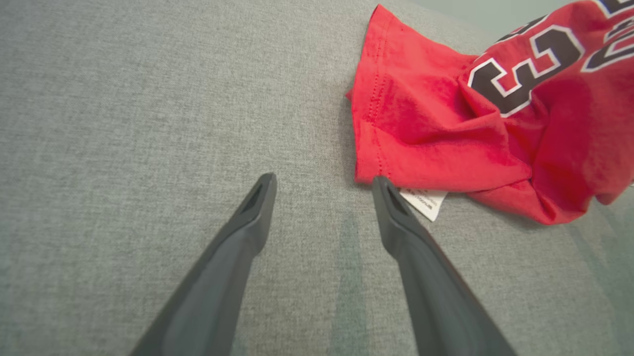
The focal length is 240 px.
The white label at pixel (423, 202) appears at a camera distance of 132 mm.
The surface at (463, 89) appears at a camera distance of 152 mm.
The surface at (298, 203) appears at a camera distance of 111 mm.
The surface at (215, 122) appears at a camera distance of 116 mm.
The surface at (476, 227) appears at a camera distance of 136 mm.
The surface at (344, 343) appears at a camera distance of 93 mm.
